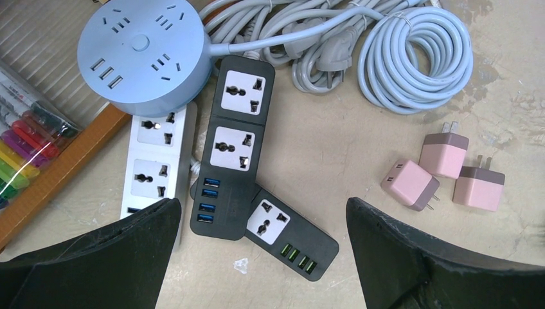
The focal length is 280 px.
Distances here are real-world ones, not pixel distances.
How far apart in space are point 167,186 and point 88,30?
0.149m

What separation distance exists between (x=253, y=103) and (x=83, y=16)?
0.673ft

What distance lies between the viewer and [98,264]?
80mm

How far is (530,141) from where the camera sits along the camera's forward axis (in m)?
0.340

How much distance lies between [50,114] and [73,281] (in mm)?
244

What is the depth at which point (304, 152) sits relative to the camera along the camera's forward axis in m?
0.308

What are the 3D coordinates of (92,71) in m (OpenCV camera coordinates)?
(-0.151, -0.070, 0.224)

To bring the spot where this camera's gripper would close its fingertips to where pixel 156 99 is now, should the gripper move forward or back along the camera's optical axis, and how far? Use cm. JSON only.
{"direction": "forward", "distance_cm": 7.2}

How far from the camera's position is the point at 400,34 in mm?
271

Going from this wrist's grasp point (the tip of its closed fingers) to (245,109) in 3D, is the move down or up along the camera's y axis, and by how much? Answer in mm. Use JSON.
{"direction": "up", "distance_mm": 66}

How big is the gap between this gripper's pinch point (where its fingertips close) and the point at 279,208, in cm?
12.9

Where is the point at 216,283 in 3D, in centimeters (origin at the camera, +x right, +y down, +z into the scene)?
(-6.5, 13.6, 29.6)

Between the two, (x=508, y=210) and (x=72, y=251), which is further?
(x=508, y=210)

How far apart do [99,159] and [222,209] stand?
0.493 ft

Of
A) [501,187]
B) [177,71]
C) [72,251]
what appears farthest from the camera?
[501,187]

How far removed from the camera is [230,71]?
0.238 metres

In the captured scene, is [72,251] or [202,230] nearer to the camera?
[72,251]

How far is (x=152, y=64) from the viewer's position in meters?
0.223

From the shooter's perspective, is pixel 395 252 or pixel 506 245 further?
pixel 506 245

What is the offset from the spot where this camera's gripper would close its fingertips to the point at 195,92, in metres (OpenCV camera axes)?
(-0.063, -0.081, 0.091)

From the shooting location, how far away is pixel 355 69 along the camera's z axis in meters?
0.315

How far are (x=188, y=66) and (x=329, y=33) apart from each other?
14.7cm

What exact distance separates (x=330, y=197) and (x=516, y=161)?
24.0 cm

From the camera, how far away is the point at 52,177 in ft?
0.840

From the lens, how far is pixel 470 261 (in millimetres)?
66

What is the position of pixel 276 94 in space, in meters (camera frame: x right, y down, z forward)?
(-0.001, -0.068, 0.305)

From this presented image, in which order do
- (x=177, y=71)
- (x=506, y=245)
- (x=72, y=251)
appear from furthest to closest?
(x=506, y=245) > (x=177, y=71) > (x=72, y=251)
